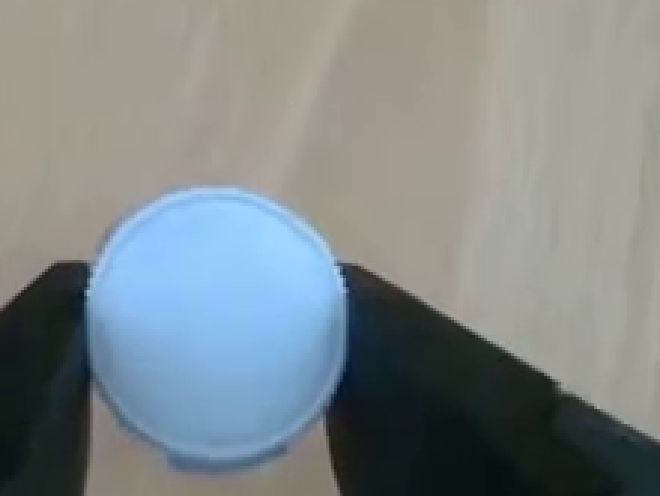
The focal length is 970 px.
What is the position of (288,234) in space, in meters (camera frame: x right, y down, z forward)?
(-0.004, -0.001, 0.099)

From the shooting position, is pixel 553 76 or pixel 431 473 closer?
pixel 431 473

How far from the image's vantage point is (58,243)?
0.163 metres

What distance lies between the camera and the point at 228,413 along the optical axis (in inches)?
3.72

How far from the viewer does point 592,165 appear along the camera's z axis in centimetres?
18.7

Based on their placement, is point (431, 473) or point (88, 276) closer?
point (431, 473)

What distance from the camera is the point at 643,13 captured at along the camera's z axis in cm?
19.3

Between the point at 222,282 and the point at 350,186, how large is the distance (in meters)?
0.083

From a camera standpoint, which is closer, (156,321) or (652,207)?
(156,321)

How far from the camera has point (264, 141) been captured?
0.173 metres

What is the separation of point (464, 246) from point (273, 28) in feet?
0.168

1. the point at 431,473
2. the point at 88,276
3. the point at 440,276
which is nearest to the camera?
the point at 431,473

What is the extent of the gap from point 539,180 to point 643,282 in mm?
25

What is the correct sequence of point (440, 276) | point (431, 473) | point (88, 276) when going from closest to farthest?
point (431, 473) → point (88, 276) → point (440, 276)

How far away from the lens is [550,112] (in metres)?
0.187

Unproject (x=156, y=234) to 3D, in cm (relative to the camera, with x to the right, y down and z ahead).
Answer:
(-1.7, -0.1, 9.6)

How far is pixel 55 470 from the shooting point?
0.275ft

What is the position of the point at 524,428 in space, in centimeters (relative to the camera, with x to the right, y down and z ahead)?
(1.4, 1.3, 7.8)

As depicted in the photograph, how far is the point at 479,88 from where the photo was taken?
0.184 metres

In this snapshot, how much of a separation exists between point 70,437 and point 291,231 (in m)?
0.030

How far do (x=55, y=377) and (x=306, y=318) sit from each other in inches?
1.05

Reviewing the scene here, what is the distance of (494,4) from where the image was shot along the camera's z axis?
0.187 metres
